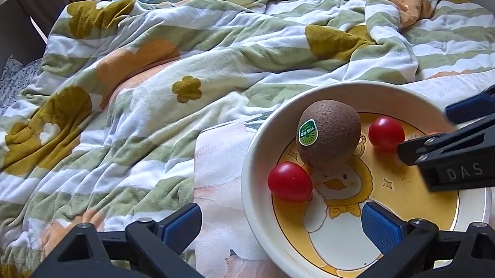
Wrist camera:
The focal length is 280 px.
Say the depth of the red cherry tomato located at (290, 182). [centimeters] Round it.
20 centimeters
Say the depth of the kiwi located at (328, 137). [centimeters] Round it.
20 centimeters
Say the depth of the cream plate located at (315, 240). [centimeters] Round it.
19 centimeters
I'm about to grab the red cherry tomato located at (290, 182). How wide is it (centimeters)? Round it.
3 centimeters
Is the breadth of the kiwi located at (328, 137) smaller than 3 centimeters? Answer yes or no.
No
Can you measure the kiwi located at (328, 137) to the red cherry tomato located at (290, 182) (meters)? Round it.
0.04 meters
